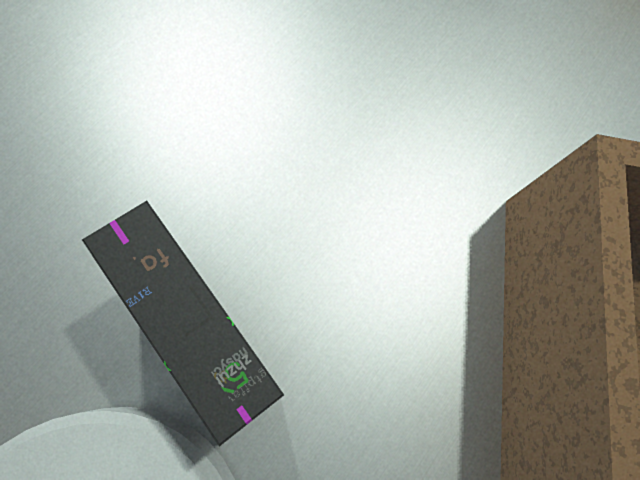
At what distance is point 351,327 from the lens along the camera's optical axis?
0.757 feet

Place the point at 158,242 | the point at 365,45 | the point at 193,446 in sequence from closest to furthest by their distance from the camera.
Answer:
the point at 158,242
the point at 193,446
the point at 365,45

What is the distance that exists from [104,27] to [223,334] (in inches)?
8.14

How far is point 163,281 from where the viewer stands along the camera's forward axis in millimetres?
155

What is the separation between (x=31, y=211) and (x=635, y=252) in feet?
1.037

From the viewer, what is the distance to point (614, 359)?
0.162 m

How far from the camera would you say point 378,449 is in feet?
0.709

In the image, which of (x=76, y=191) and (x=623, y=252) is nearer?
(x=623, y=252)

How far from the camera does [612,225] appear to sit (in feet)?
0.582

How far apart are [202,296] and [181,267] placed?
0.040ft

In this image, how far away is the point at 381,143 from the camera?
261 mm

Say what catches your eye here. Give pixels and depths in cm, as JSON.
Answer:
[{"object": "box", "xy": [183, 322], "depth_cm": 15.2}]

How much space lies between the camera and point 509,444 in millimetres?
216

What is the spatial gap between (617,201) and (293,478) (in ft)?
0.583

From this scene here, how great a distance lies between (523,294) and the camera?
0.225m

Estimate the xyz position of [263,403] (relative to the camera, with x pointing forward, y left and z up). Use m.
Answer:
(0.148, 0.018, -0.052)

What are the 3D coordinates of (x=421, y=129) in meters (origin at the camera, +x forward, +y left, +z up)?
(0.267, -0.058, 0.063)

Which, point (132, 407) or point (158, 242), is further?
point (132, 407)
